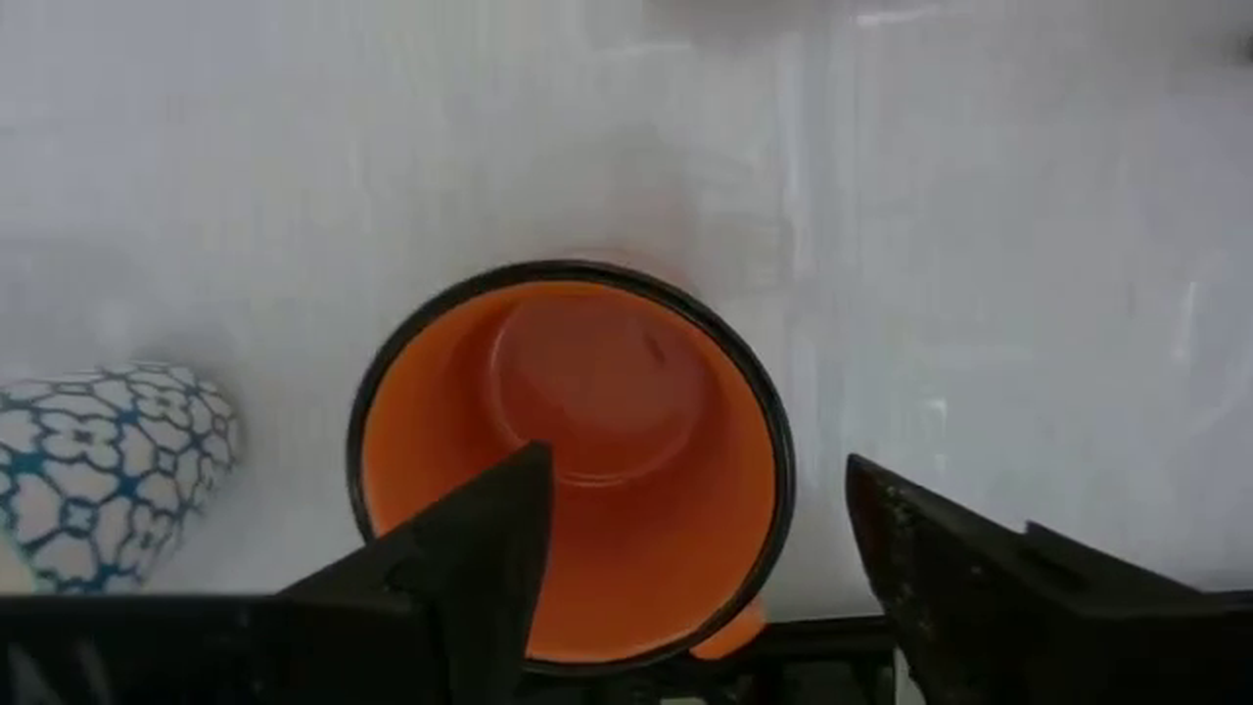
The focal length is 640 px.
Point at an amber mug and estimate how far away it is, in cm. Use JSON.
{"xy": [568, 353], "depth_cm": 24.7}
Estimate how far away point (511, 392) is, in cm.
25.2
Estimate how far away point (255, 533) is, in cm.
28.1
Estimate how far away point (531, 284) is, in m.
0.157
